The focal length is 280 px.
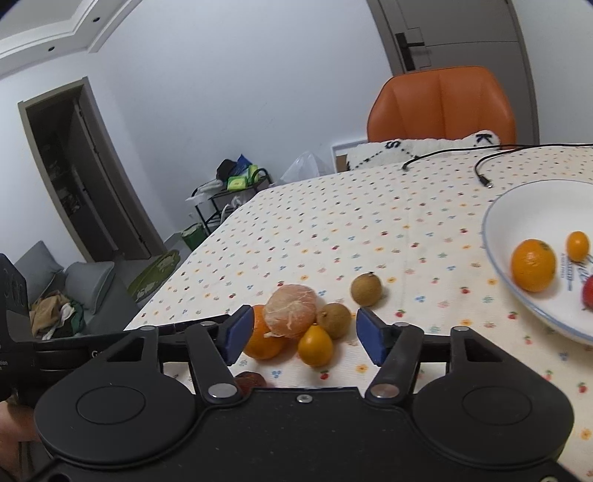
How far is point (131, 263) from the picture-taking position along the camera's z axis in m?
2.720

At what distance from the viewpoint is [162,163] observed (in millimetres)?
2180

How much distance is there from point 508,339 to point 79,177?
357.0 cm

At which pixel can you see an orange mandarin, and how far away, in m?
(534,265), 0.136 m

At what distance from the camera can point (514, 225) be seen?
19.3cm

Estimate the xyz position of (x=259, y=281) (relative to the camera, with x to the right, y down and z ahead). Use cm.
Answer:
(-4.9, 3.9, 29.7)

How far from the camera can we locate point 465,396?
0.049 m

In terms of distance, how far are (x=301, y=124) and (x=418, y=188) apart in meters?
1.484

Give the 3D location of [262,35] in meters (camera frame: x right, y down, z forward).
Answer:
(-0.263, -1.313, 1.356)

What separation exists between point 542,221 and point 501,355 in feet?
0.706

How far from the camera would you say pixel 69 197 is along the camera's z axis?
256.5 cm

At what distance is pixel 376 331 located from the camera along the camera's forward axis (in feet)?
0.332

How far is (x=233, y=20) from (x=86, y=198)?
2592 mm

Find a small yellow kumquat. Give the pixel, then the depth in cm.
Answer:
[316,346], 17.4 cm

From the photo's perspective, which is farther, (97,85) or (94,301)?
(97,85)

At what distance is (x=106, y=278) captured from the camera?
1203 millimetres

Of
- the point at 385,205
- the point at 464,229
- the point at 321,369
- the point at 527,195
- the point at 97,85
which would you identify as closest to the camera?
the point at 321,369

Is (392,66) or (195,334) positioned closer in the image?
(195,334)

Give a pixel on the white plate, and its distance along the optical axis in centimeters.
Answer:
(497, 223), 19.0 centimeters

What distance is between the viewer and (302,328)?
0.602 ft

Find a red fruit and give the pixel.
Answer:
[588,297]

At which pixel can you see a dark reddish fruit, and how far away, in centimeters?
(251, 380), 16.7 centimeters
